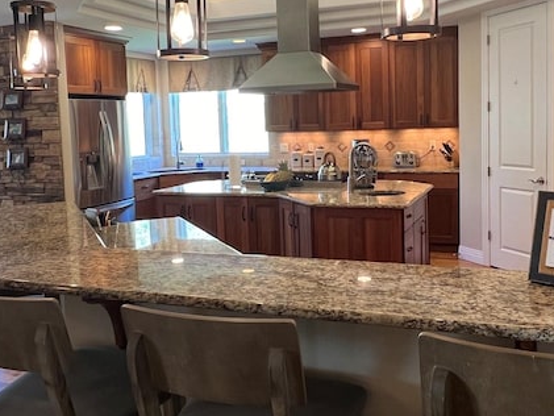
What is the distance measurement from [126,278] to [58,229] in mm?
1190

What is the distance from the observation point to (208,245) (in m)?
2.81

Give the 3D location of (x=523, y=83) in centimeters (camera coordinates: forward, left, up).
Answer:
(506, -226, 114)

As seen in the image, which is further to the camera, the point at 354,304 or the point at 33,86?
the point at 33,86

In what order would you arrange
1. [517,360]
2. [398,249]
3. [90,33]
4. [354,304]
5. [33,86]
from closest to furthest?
[517,360], [354,304], [33,86], [398,249], [90,33]

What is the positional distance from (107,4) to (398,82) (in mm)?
3308

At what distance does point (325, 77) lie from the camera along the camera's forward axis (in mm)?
4601

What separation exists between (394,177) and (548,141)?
203cm

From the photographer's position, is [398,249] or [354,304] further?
[398,249]

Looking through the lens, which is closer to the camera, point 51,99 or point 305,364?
point 305,364

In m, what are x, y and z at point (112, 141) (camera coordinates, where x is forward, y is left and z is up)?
(6.08, 1.73, 0.71)

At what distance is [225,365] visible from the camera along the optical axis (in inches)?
47.1

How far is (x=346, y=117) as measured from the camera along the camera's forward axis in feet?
22.6

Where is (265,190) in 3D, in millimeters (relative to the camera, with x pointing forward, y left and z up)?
(5113, 102, 163)

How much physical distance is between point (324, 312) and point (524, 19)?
4.63 m

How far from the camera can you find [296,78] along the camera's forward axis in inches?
183

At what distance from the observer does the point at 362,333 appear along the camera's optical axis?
1646 mm

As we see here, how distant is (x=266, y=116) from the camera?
736cm

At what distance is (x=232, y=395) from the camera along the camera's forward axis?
1.22m

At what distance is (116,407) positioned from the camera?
5.35 ft

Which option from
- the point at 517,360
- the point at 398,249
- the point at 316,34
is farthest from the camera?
the point at 316,34

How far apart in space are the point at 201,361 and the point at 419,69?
578 cm

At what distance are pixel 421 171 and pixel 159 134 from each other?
3.95 m
